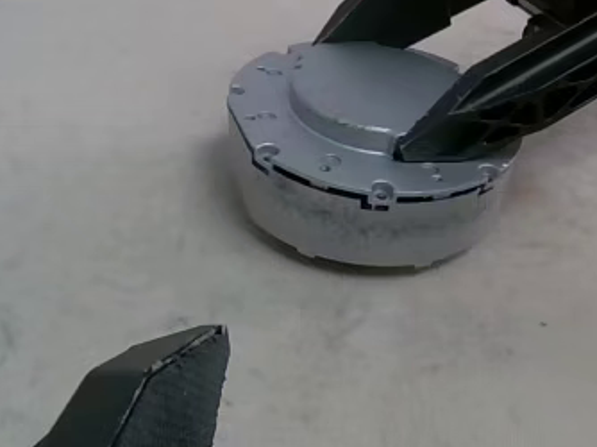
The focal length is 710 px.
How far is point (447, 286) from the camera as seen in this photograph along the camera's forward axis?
21.7cm

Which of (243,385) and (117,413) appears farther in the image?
(243,385)

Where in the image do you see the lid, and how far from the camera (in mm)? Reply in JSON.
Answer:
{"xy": [360, 122], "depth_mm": 207}

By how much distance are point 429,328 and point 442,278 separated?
2.2 cm

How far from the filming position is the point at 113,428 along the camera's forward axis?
0.069 meters

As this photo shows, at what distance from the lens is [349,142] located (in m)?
0.209

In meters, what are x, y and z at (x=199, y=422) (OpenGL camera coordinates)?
(-0.013, -0.026, -0.091)

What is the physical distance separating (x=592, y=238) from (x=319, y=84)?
4.28 inches

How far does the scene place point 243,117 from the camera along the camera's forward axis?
0.725 feet

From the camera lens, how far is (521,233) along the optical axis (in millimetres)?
238

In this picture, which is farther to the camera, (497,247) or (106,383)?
(497,247)

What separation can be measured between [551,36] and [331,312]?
99 millimetres

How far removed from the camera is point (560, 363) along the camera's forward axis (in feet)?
0.640

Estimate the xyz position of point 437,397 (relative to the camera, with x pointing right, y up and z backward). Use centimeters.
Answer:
(3.7, -4.7, -18.4)

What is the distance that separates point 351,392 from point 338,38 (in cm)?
12.7

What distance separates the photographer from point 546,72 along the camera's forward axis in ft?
0.616

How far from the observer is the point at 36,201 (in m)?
0.233

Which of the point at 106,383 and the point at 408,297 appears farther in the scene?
the point at 408,297
